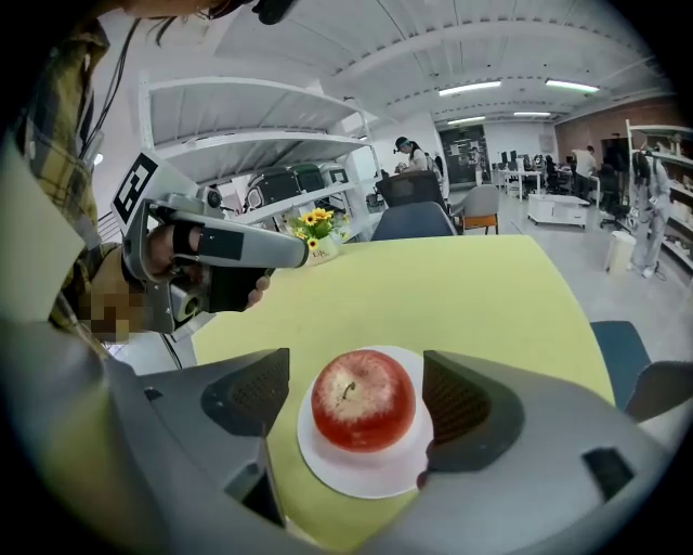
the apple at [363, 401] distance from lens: 8.2 centimetres.
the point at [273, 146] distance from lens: 91.3 centimetres.
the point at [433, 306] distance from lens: 24.1 centimetres.
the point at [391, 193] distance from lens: 111.1 centimetres.
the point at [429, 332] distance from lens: 20.2 centimetres.
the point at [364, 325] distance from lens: 25.0 centimetres.
